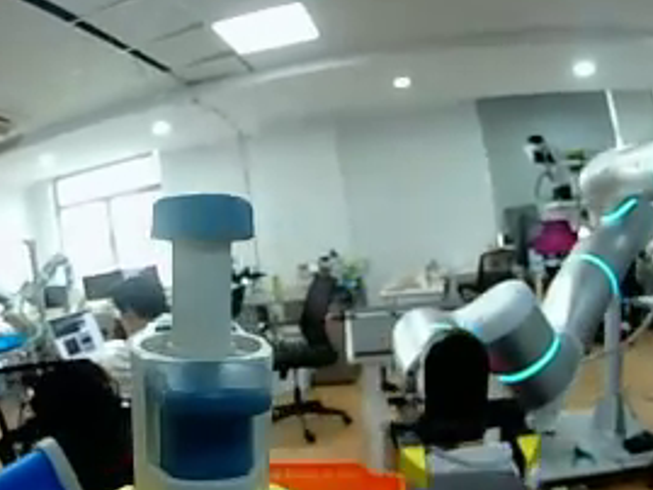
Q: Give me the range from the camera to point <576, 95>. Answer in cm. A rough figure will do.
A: 526 cm.
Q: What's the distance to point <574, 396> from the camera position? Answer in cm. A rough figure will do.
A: 322 cm.
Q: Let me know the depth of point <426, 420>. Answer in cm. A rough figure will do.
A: 47 cm.
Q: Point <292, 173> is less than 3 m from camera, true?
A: No.
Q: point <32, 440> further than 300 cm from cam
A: No.
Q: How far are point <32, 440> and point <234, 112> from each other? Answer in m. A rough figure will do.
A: 3.90 m.
